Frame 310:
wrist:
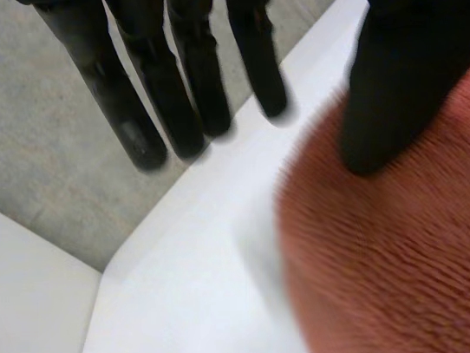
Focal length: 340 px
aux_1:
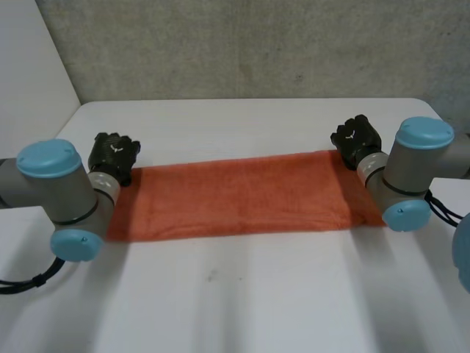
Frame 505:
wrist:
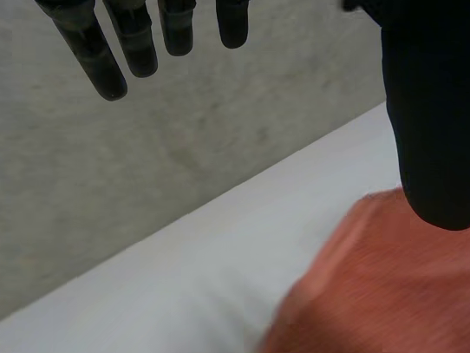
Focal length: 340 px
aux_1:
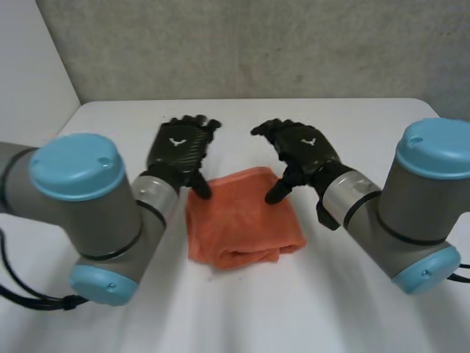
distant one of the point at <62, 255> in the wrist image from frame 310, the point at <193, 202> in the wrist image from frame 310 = point at <62, 255> in the wrist image from frame 310
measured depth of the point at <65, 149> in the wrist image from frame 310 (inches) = 21.1
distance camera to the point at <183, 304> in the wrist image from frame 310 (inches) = 12.4
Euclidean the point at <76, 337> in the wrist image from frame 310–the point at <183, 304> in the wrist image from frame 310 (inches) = 7.8
